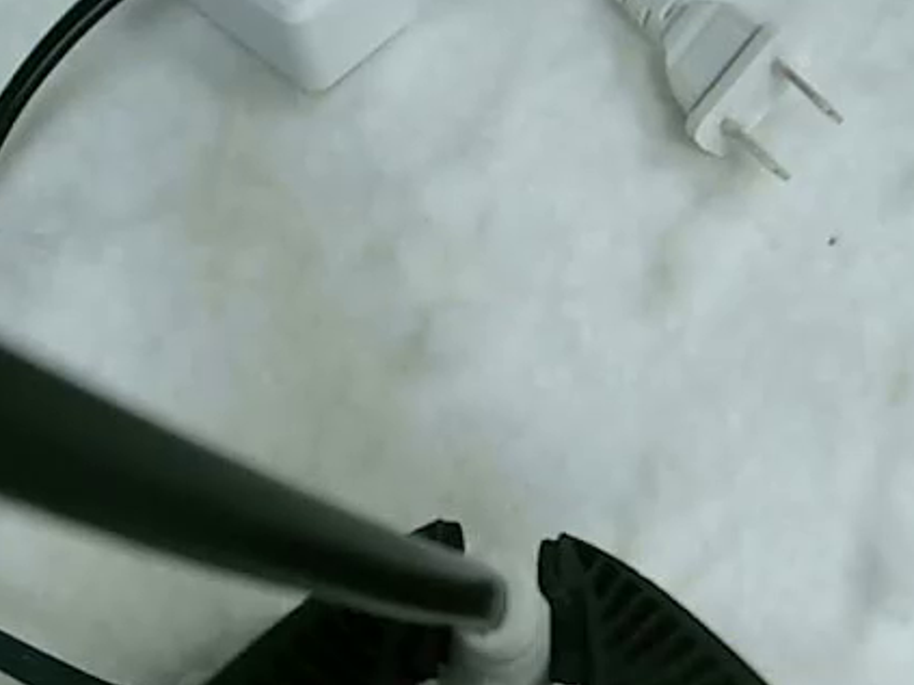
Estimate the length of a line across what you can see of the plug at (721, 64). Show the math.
Physical size ≈ 2.3 cm
Edges: (676, 98), (773, 26)
Size in pixels = √((773 - 676)² + (98 - 26)²) = 121 px
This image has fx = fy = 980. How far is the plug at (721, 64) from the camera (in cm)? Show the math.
Distance = focal length · physical size / size in pixels = 980 · 2.3 / 121 = 18.6 cm
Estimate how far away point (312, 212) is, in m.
0.197
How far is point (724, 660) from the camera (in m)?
0.108
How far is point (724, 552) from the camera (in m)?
0.169
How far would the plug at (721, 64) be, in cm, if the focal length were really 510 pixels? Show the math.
Distance = focal length · physical size / size in pixels = 510 · 2.3 / 121 = 9.7 cm
